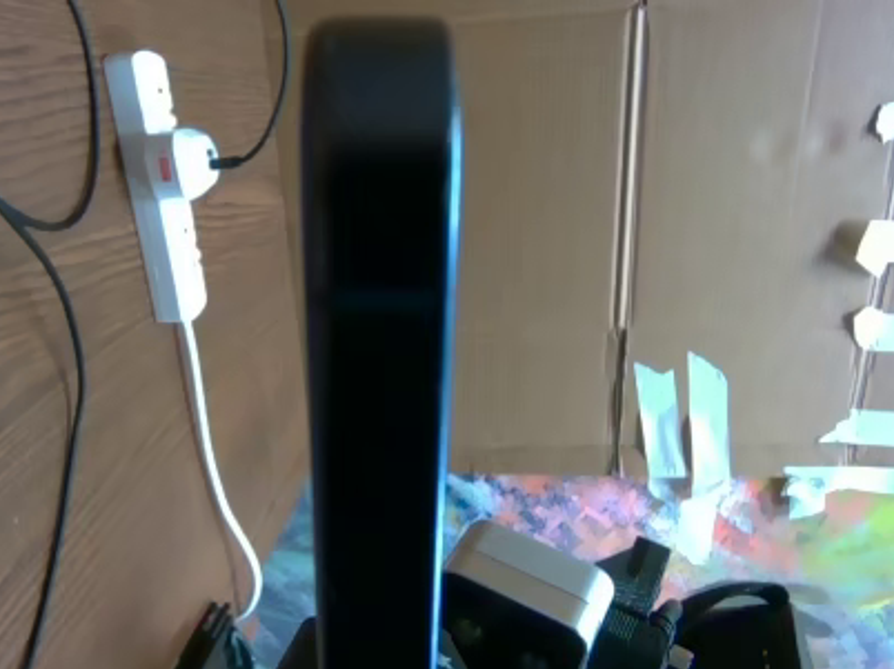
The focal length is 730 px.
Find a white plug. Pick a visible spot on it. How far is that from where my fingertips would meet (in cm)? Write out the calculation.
Where the fingertips would meet: at (379, 657), depth ≈ 9.5 cm
White plug: at (170, 152), depth ≈ 52.6 cm
Ahead = object depth - fingertip depth = 52.6 - 9.5 = 43.1 cm
Right of the fingertips ≈ -15.7 cm
Down from the fingertips ≈ -21.6 cm
Straight-line distance = √(ahead² + right² + down²) = √(43.1² + (-15.7)² + (-21.6)²) = 50.7 cm
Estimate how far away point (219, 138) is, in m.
0.729
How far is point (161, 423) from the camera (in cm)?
60.6
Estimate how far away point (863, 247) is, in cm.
86.9
